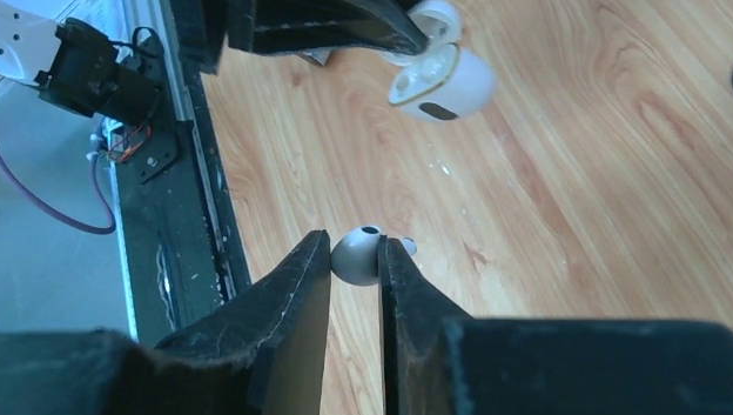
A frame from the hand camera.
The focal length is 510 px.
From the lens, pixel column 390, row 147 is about 17.2 inches away.
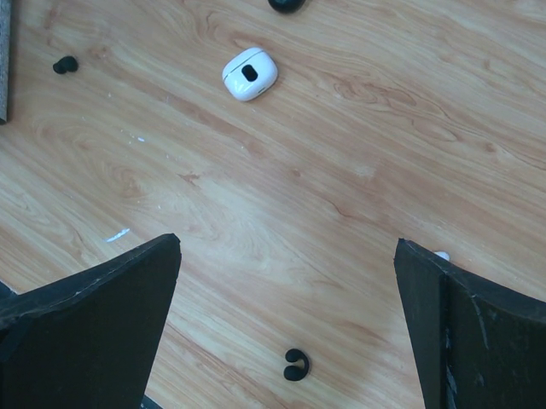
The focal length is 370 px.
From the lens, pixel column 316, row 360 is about 13.0 inches away.
